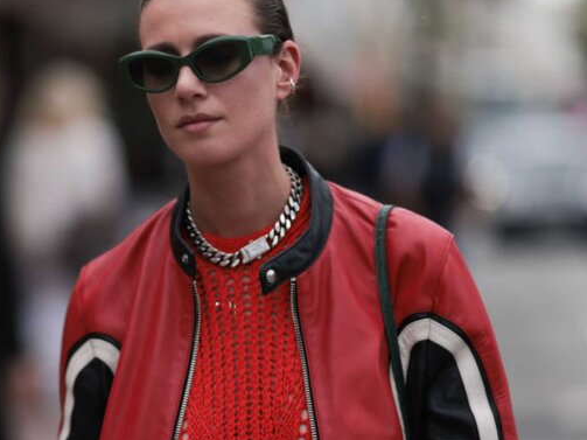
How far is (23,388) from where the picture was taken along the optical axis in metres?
8.77

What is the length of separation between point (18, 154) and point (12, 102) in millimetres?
11080

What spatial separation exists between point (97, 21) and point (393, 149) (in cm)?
1559

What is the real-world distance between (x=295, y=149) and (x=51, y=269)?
407 inches

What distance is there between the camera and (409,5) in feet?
214

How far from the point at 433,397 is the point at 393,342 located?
0.36ft

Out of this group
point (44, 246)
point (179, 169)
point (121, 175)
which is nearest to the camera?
point (44, 246)

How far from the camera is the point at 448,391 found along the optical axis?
3.76 m

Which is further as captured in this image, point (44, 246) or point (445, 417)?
point (44, 246)

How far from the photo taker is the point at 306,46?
168 inches

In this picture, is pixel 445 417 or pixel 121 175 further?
pixel 121 175

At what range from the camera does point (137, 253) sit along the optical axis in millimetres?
4055

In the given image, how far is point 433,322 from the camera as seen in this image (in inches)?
146

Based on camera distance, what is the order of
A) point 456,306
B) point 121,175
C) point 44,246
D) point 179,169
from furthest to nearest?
point 179,169 → point 121,175 → point 44,246 → point 456,306

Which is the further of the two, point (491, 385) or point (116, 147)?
point (116, 147)

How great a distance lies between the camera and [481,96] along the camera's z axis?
5148 cm

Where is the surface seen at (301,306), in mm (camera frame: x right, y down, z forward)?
(13, 132, 3765)

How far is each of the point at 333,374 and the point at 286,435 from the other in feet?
0.41

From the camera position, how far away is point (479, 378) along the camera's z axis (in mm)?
3774

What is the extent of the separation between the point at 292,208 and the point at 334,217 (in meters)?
0.09

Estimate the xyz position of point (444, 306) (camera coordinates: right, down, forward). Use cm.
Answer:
(23, 13, 372)

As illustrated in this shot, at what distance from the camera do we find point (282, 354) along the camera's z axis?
377 cm

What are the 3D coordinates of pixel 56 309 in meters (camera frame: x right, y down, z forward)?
(-1.41, 0.53, 14.55)
